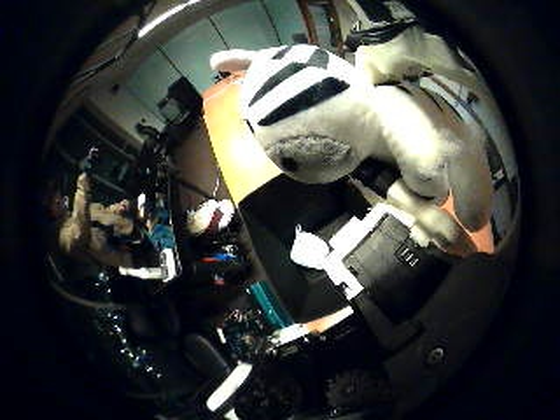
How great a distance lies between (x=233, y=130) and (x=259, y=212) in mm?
876

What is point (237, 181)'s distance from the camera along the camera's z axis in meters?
0.71

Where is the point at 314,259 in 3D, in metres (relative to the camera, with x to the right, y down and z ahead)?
(0.110, 0.167, 0.385)

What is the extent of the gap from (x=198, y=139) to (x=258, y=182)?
3.05 m

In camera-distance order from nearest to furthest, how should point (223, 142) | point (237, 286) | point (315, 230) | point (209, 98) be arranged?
point (315, 230), point (223, 142), point (237, 286), point (209, 98)

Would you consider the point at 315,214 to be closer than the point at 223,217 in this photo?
Yes

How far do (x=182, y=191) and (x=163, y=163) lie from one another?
1.59 meters

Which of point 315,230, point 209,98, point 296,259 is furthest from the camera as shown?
point 209,98

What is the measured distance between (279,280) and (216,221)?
113.5cm

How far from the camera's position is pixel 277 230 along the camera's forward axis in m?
0.42

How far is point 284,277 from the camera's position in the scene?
0.28 metres

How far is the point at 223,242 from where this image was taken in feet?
3.75

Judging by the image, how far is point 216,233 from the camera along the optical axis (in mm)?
1192

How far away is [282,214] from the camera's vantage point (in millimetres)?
381

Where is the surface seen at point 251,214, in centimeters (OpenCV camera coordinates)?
(-7.1, 2.2, 33.6)

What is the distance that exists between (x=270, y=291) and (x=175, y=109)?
16.370 feet

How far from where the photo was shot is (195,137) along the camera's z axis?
2732mm

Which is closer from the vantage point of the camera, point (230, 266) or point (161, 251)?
point (161, 251)

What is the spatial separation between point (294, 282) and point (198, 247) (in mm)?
1248

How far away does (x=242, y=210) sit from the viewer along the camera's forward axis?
0.30 meters

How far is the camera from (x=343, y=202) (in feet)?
1.48

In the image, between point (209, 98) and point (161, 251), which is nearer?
point (161, 251)

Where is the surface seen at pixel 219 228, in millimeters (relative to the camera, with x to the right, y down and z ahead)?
(-568, 215, 1196)
